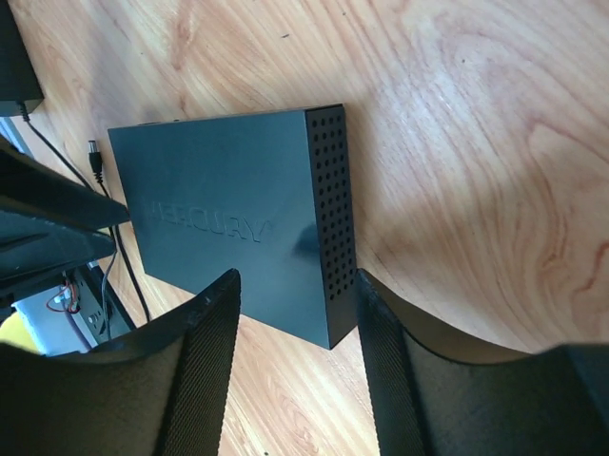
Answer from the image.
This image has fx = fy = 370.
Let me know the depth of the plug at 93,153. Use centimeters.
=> The camera is separated from the plug at 93,153 by 29.5 cm.
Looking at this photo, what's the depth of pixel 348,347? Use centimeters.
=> Pixel 348,347 sits 18.5 cm from the camera.
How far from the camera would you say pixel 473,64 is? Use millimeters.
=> Pixel 473,64 sits 111 mm from the camera.
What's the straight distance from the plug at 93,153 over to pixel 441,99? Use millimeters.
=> Pixel 441,99 lies at a distance from the plug at 93,153 of about 276 mm.
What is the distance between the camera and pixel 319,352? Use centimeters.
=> The z-distance from the camera to pixel 319,352 is 20.1 cm.
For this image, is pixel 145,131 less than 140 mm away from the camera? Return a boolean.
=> false
